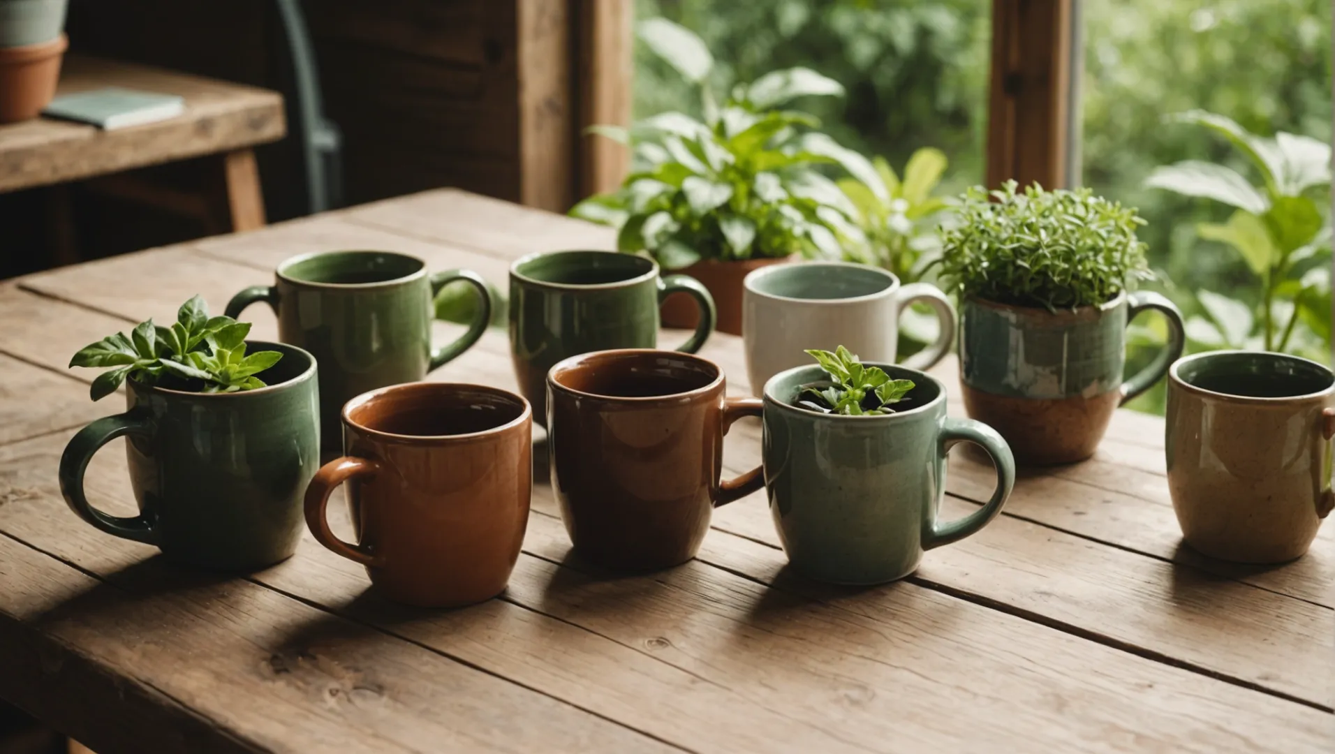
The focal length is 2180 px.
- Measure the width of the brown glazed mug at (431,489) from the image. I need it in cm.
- To grasp the brown glazed mug at (431,489), the gripper must open about 8.9 centimetres.
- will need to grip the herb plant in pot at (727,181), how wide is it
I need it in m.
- In reality, the herb plant in pot at (727,181) is 0.178 metres wide.
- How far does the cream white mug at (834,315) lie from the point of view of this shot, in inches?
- The depth of the cream white mug at (834,315) is 42.7 inches.
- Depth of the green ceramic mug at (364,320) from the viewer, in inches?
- The green ceramic mug at (364,320) lies at roughly 42.2 inches from the camera.
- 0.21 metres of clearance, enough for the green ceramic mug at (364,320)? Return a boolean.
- True
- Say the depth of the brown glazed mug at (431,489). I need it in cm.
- Along the camera's viewing axis, the brown glazed mug at (431,489) is 90.2 centimetres out.
